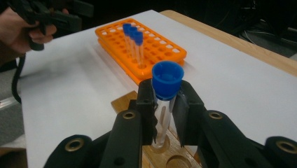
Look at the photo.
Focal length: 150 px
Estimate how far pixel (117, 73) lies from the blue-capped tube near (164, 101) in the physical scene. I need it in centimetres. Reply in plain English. The distance separating the blue-capped tube near (164, 101) and pixel (117, 73) is roughly 29.0 centimetres.
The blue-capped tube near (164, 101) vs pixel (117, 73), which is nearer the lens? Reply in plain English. Of the two, the blue-capped tube near (164, 101) and pixel (117, 73), the one nearest the camera is the blue-capped tube near (164, 101).
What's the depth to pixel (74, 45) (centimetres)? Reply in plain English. The depth of pixel (74, 45) is 45.8 centimetres.
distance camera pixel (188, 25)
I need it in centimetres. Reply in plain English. Pixel (188, 25) has a depth from the camera of 55.9 centimetres.
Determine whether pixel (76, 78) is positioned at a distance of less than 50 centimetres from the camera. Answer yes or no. Yes.
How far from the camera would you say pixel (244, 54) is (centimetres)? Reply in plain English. The range from the camera to pixel (244, 54) is 38.6 centimetres.
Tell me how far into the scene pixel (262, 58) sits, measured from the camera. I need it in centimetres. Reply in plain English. Pixel (262, 58) is at a depth of 40.5 centimetres.
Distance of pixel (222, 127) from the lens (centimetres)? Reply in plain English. The camera is separated from pixel (222, 127) by 6.1 centimetres.
